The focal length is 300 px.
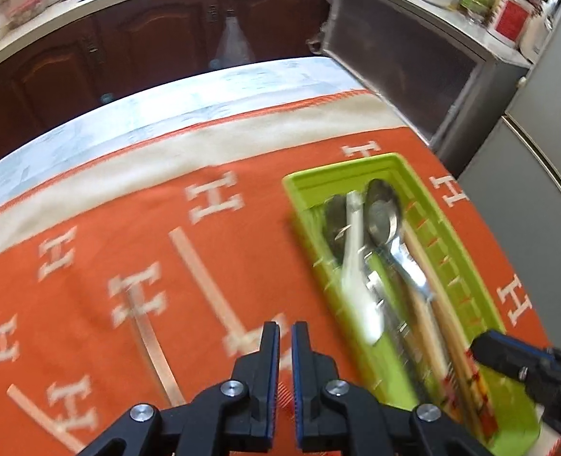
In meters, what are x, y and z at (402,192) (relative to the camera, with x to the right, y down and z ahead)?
(0.117, -0.036, 0.267)

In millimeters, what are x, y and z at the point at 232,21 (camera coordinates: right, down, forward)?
(-150, -641, 741)

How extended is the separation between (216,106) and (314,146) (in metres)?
0.14

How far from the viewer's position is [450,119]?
578 mm

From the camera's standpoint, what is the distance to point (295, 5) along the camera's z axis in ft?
2.56

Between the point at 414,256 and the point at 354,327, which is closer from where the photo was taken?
the point at 354,327

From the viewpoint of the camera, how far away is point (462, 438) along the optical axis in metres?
0.05

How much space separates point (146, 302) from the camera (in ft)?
0.72

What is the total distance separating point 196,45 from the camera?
0.77m

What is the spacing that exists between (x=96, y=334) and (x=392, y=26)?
2.896 feet

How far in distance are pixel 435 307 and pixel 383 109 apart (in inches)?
10.95

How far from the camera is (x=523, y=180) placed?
458 millimetres

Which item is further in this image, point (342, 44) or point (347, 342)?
point (342, 44)

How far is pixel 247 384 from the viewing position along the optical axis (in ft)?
0.26

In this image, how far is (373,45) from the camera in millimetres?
712

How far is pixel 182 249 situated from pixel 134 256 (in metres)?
0.05

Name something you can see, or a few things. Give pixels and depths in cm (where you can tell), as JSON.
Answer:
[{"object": "red-labelled container", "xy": [510, 20]}, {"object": "metal strip-like utensil", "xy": [153, 346], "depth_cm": 20.0}]

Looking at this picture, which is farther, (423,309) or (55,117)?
(55,117)
